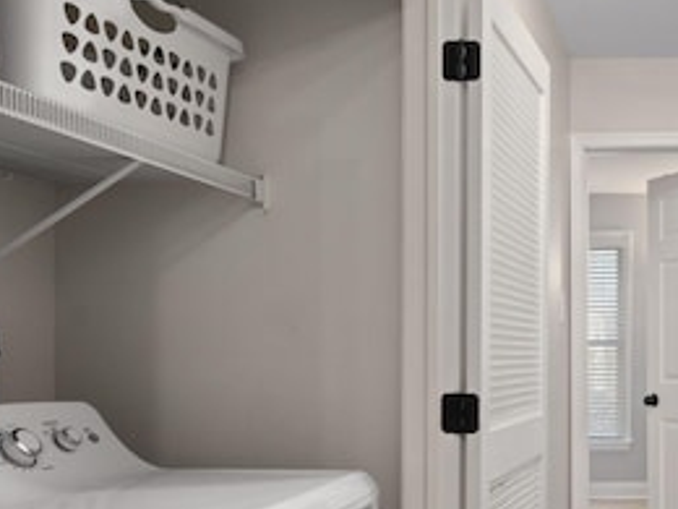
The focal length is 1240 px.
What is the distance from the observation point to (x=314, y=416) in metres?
2.71

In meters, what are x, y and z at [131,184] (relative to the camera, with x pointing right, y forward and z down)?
(-0.45, 2.78, -0.15)

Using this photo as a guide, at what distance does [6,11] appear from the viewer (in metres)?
2.02

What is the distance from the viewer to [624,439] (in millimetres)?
9235

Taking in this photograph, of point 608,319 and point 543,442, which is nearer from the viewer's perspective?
point 543,442

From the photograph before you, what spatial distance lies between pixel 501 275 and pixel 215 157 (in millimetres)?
744

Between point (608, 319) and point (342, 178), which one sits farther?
point (608, 319)

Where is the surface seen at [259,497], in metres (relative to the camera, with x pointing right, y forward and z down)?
(-0.13, 2.08, 0.41)

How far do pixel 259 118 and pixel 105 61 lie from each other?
24.5 inches

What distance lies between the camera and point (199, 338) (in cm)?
278

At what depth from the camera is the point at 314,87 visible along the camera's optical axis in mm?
2759

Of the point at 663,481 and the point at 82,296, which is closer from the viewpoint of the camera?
the point at 82,296

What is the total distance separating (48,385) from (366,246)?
0.77 m

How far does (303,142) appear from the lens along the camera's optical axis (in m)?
2.76

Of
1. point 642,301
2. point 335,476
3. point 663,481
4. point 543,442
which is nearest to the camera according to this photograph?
point 335,476

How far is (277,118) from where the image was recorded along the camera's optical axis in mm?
2773

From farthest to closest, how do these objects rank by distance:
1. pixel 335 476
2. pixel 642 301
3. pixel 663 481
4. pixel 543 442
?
1. pixel 642 301
2. pixel 663 481
3. pixel 543 442
4. pixel 335 476

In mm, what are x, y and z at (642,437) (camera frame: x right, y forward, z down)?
(2305, 9249, 1384)

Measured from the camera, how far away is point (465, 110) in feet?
8.89

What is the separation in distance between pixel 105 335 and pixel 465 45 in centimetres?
102

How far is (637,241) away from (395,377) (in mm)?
6958

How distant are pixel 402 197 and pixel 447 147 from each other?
14 cm

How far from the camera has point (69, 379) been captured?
280 centimetres
